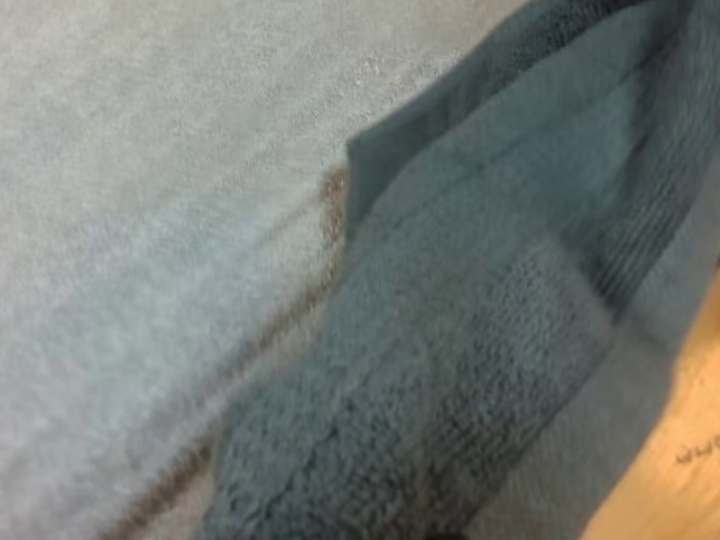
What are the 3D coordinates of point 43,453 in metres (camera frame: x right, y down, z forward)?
(-0.149, 0.087, 0.375)

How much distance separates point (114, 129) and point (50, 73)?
0.043 m

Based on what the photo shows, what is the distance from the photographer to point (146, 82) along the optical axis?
0.432 meters

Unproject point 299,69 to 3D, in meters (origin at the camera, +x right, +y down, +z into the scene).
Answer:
(-0.036, -0.118, 0.473)

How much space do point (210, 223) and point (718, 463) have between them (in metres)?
0.324

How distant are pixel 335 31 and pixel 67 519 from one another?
1.027 ft

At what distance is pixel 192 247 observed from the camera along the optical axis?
416 mm

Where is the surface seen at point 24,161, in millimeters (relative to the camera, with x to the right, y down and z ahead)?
(-169, -55, 403)

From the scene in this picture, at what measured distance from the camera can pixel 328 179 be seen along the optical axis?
0.457 meters

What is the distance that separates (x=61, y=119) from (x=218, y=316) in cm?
12.9

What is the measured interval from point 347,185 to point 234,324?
10.3 centimetres

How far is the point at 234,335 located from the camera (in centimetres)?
42.5

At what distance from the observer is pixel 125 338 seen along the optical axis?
0.396m

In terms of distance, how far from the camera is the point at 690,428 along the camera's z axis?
1.551 ft

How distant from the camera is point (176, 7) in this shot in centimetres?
45.3

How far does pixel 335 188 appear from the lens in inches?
17.97

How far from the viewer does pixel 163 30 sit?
1.457 feet

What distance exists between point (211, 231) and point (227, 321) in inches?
1.91
